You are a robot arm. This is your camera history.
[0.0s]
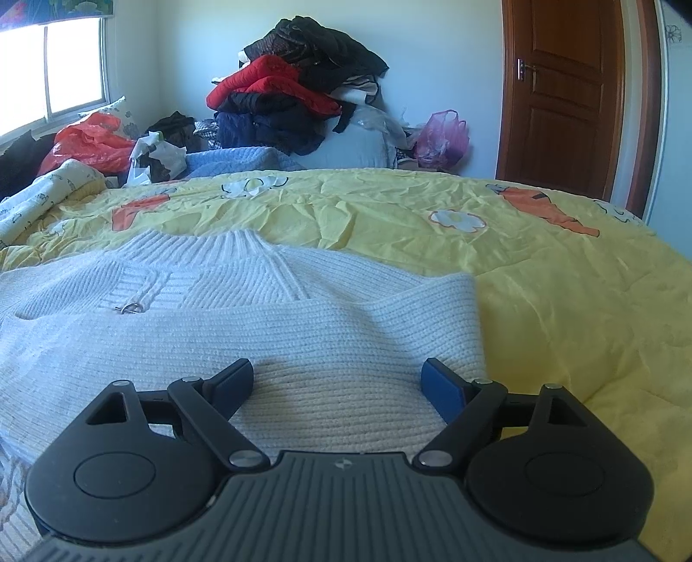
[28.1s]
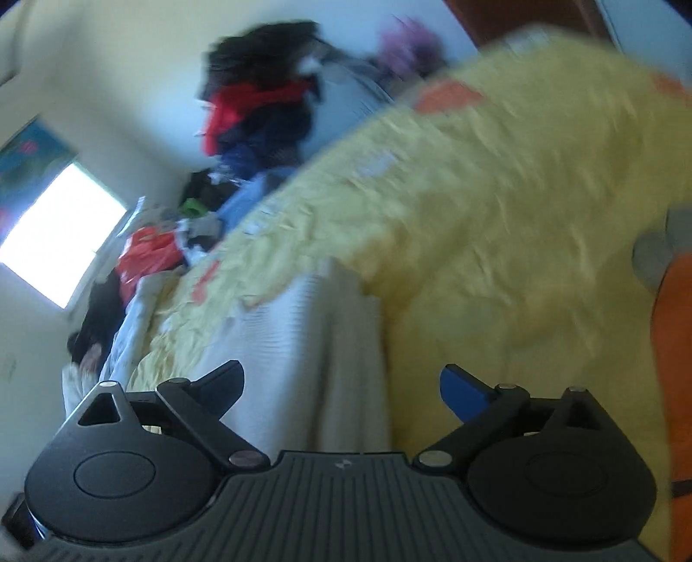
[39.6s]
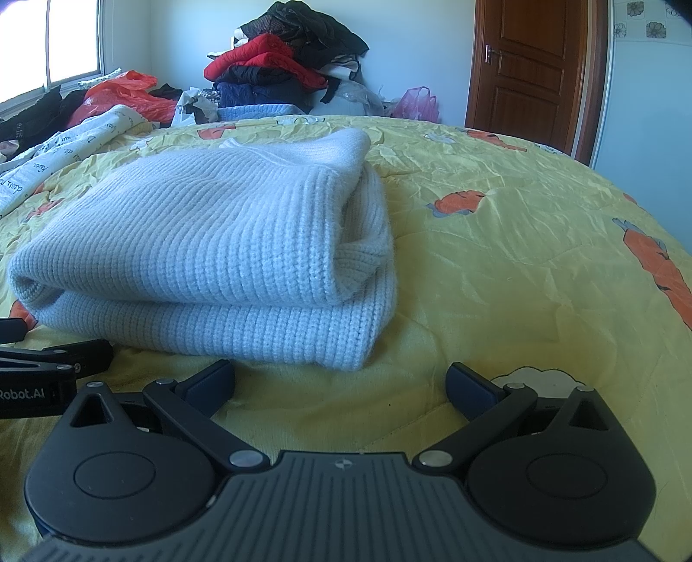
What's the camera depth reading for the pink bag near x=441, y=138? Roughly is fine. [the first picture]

5 feet

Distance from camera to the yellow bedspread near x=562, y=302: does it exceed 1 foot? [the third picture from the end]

no

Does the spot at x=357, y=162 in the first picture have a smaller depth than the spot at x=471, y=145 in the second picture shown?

no

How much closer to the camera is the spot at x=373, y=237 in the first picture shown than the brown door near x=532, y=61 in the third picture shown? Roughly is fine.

4 feet

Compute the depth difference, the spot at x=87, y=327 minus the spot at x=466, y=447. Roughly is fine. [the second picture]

3 feet

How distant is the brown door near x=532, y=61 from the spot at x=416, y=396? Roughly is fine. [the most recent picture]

8 feet

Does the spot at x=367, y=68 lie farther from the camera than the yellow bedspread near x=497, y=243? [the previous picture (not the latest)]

yes

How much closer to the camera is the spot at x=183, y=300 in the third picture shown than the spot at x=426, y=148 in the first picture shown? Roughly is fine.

5 feet

